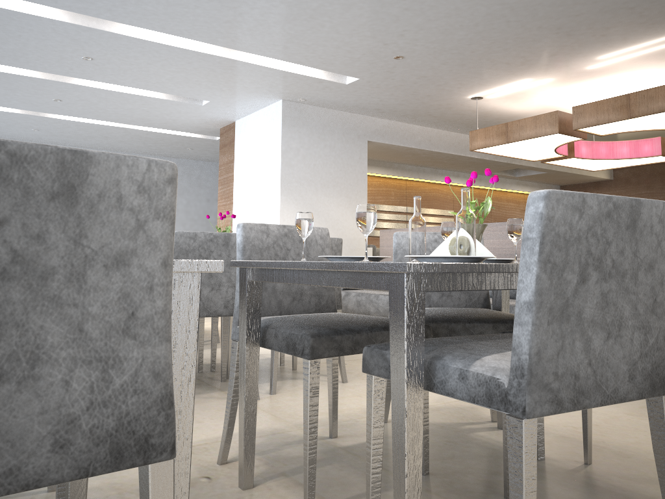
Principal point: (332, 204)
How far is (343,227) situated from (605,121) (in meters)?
3.14

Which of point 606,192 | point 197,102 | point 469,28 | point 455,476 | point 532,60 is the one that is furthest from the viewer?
point 606,192

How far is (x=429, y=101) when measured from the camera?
666cm

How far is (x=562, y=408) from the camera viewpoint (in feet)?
3.20

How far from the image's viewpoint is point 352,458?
1862 mm

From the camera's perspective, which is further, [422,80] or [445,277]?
[422,80]

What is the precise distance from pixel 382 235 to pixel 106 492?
5201 millimetres

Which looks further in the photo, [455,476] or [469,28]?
[469,28]

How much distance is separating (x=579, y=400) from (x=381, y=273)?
16.5 inches

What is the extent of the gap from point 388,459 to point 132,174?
1.51 m

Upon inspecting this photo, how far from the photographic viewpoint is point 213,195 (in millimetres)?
10930

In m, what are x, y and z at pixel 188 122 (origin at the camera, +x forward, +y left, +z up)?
(7.83, 1.97, 1.11)

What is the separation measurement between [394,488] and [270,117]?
6.08 m

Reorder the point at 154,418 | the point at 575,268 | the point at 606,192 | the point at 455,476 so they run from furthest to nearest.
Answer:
1. the point at 606,192
2. the point at 455,476
3. the point at 575,268
4. the point at 154,418

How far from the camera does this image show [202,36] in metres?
4.82

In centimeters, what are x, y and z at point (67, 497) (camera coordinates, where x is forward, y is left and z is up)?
(105, 48, -53)

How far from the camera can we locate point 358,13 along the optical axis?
4333 mm

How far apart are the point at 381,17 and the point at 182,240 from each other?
2686 millimetres

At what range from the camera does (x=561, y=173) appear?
9.86 m

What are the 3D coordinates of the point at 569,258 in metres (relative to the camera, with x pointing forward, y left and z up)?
(0.99, -0.41, -0.09)

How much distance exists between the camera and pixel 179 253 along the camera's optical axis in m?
2.50

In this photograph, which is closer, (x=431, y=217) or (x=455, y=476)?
(x=455, y=476)

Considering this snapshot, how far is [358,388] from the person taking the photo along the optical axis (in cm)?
290
